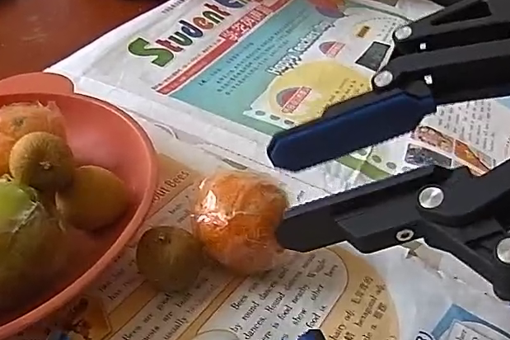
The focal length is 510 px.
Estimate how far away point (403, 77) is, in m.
0.161
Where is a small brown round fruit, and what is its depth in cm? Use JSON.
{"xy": [171, 258], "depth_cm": 17.7}
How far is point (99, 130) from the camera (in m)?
0.225
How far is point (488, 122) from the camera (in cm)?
28.6
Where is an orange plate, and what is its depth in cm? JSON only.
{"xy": [107, 135], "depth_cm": 22.3}
